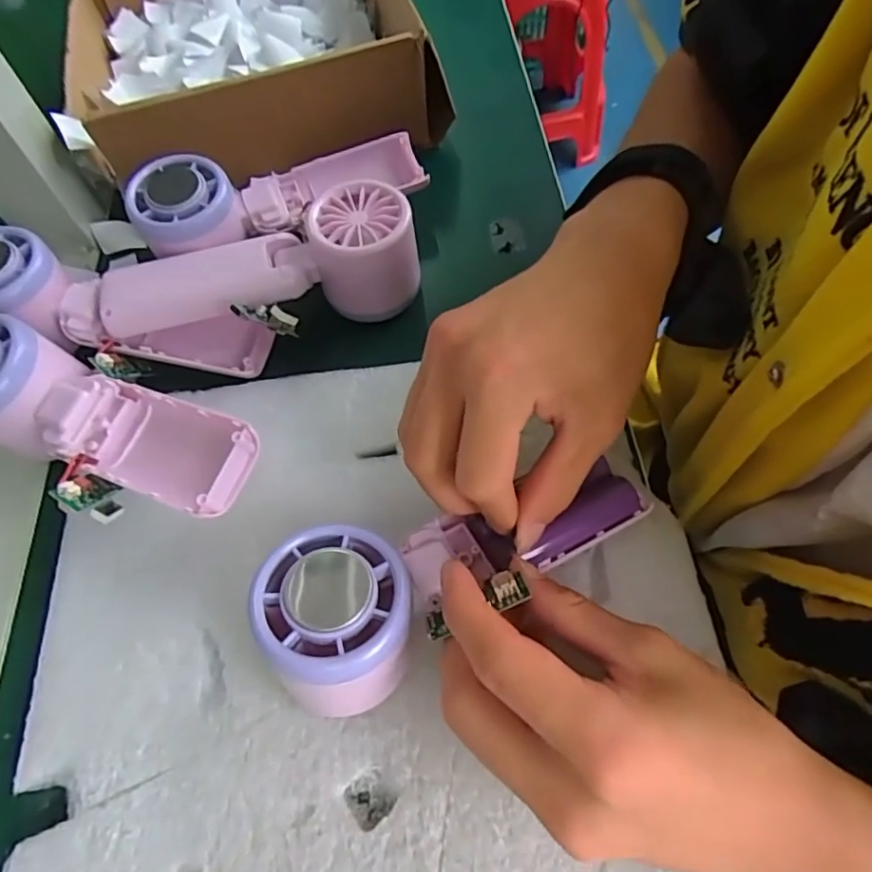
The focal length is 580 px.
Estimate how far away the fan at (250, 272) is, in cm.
31.1
